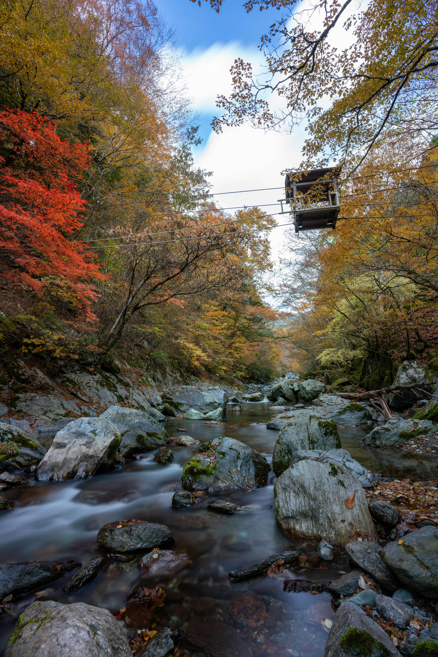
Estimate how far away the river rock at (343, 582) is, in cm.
250.0
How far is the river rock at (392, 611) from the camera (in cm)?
206.2
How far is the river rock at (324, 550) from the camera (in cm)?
307.4
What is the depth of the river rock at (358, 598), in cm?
224.8
